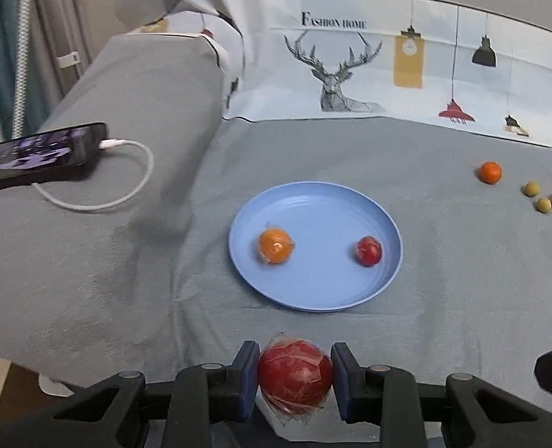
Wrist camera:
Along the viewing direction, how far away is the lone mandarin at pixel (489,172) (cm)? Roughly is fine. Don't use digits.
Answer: fifty-three centimetres
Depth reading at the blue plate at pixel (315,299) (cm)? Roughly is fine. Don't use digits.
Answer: thirty-nine centimetres
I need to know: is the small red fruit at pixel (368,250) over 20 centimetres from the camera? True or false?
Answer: true
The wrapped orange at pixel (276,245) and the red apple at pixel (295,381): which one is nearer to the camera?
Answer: the red apple
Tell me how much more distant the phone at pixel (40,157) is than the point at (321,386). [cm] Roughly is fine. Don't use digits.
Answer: eighteen centimetres
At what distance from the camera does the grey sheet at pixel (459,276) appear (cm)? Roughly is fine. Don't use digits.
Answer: forty-one centimetres
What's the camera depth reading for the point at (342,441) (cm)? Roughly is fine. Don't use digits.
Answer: twenty-nine centimetres
